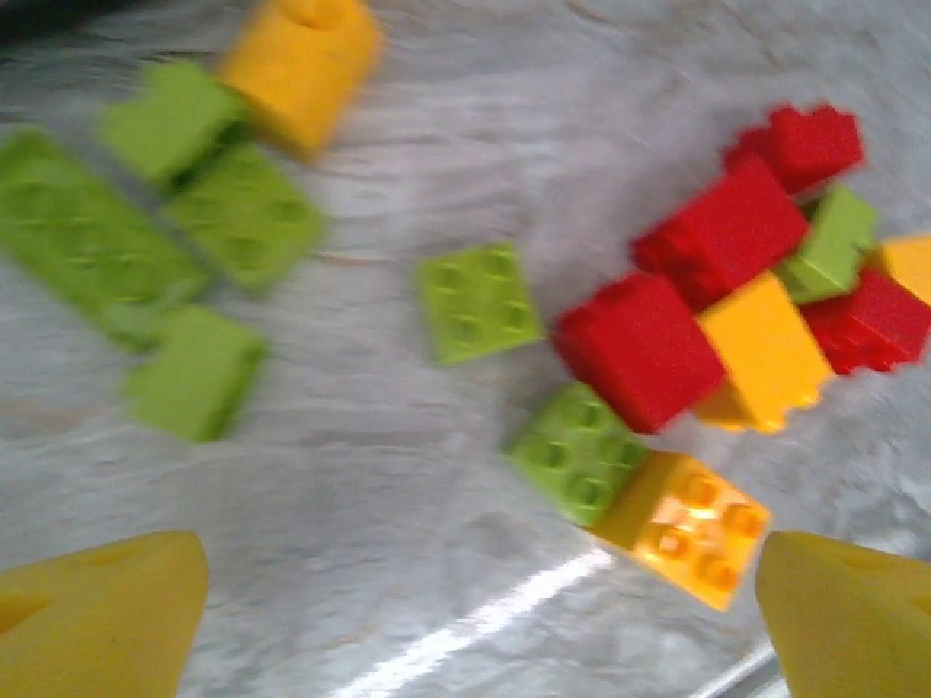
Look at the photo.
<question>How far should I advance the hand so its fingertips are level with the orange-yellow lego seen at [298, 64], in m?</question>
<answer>0.107 m</answer>
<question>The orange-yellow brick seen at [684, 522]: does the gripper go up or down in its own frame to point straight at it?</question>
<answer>Down</answer>
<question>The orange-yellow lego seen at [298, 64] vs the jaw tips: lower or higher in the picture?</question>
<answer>Higher</answer>
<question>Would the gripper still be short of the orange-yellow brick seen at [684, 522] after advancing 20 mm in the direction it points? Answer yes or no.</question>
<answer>Yes</answer>
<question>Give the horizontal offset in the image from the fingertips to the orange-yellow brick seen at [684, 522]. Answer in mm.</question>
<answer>56 mm right</answer>
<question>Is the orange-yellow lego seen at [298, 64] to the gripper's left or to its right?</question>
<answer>Left</answer>
